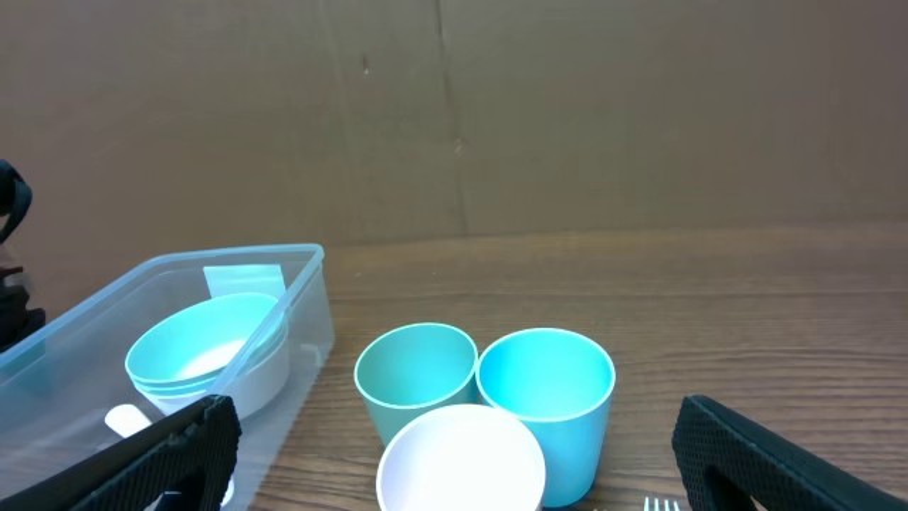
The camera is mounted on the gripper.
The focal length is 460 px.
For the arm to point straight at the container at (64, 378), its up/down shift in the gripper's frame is 16 centimetres down.
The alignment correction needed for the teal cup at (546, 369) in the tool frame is 6 centimetres right and 12 centimetres down.
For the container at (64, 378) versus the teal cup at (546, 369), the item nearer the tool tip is the teal cup.
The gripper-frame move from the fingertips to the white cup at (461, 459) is 1 centimetre right, 11 centimetres down and 9 centimetres forward.
